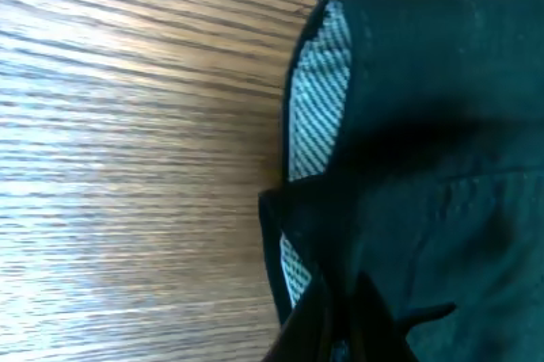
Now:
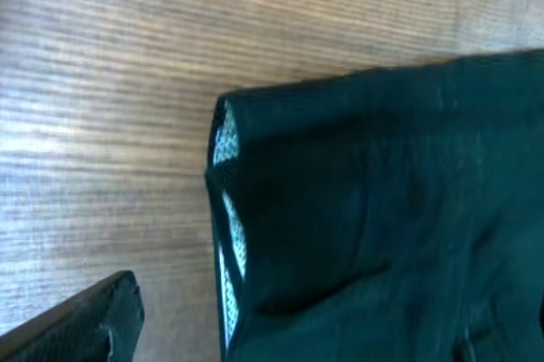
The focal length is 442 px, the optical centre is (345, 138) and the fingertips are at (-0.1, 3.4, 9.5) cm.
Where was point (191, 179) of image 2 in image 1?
[272, 100]
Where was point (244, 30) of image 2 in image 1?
out of view
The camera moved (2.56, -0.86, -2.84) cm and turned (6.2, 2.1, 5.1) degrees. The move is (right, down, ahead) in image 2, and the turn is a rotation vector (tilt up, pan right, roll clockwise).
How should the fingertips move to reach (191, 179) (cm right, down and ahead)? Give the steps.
Match in image 1: (272, 100)
Lens distortion: small
With the camera's turn undone = (272, 100) rotated by (-6.2, -2.1, -5.1) degrees = (254, 155)
Disparity in x = 254 − 191 = 63 px
Pixels from centre = 254 − 345 = -91 px
Depth = (focal length × move right − pixels from centre × move ahead) ÷ disparity = (442 × 2.56 − (-91) × (-2.84)) ÷ 63 = (1131.52 − 258.44) ÷ 63 = 873.08 ÷ 63 = 13.9 cm
Right of the camera = (x − centre x) × depth ÷ focal length = (191 − 345) × 13.9 ÷ 442 = -4.8 cm
Down from the camera = (y − centre y) × depth ÷ focal length = (179 − 138) × 13.9 ÷ 442 = 1.3 cm
Offset = (right, down, depth) − fingertips = (-4.8, 1.3, 13.9) − (-0.1, 3.4, 9.5) = (-4.7, -2.1, 4.4) cm
If I closed now, would that point be between the fingertips? no
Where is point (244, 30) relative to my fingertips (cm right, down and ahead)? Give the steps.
Match in image 1: out of view, so can't triangulate
Depth ≈ 14.2 cm
Right of the camera = (x − centre x) × depth ÷ focal length = (244 − 345) × 14.2 ÷ 442 = -3.2 cm
Down from the camera = (y − centre y) × depth ÷ focal length = (30 − 138) × 14.2 ÷ 442 = -3.5 cm
Offset = (right, down, depth) − fingertips = (-3.2, -3.5, 14.2) − (-0.1, 3.4, 9.5) = (-3.1, -6.9, 4.7) cm
If I closed now, would that point be between the fingertips? no
